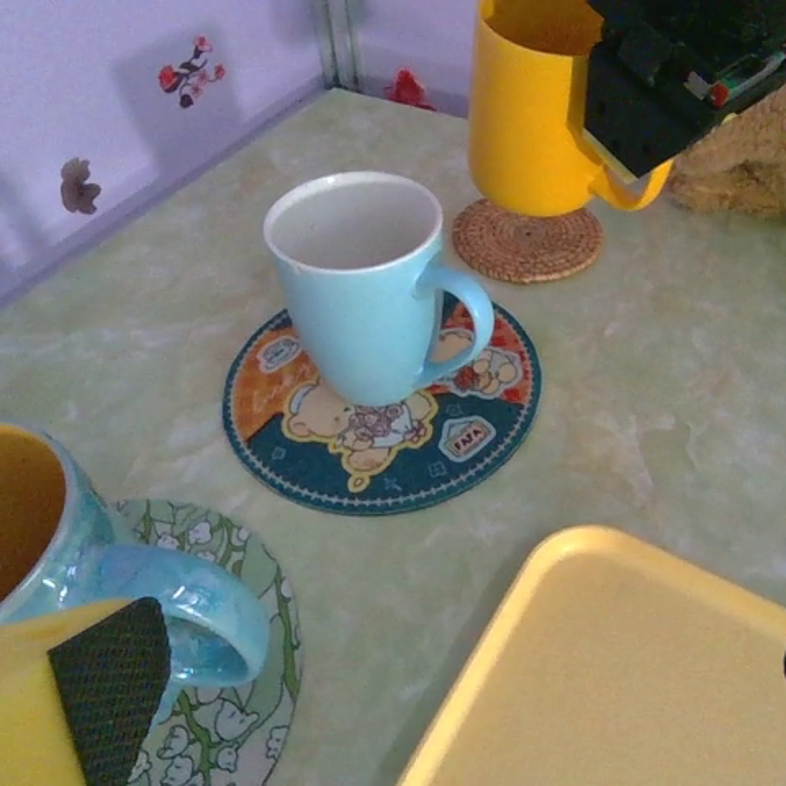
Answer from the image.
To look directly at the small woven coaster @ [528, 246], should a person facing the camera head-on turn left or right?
Left.
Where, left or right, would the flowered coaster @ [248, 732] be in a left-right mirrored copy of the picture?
Right.
